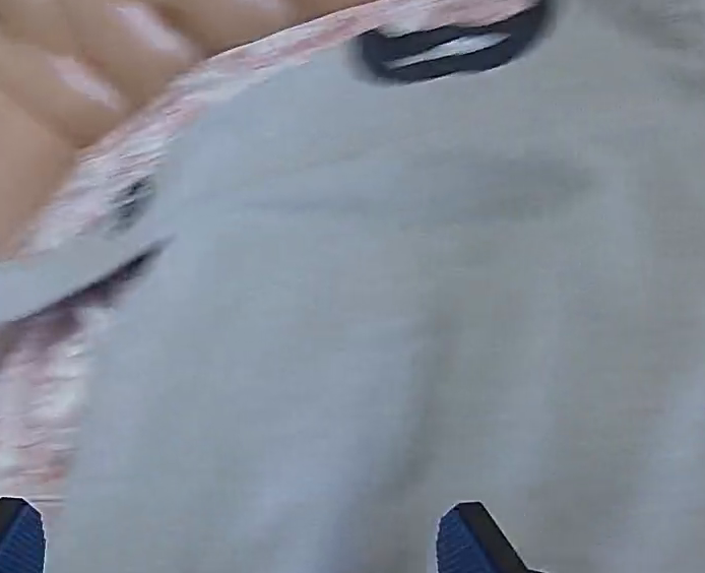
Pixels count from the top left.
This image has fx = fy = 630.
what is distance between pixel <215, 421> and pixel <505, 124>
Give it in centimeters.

17.9 cm

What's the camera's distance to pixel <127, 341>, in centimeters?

30.7 cm

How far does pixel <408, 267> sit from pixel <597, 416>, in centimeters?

10.3 cm

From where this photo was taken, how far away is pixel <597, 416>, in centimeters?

17.0 cm

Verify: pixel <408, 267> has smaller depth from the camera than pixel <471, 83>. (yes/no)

yes

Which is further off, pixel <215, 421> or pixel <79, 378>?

pixel <79, 378>

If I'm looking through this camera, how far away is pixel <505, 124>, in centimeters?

26.5 cm

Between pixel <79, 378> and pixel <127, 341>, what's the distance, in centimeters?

4.1 cm

